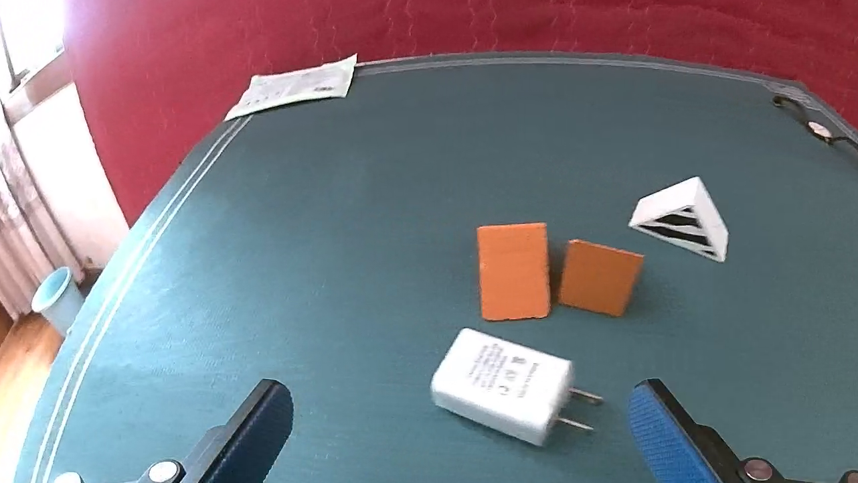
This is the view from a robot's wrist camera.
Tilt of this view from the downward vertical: 48°
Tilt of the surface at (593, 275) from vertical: 0°
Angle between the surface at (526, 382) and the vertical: 87°
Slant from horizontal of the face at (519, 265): 47°
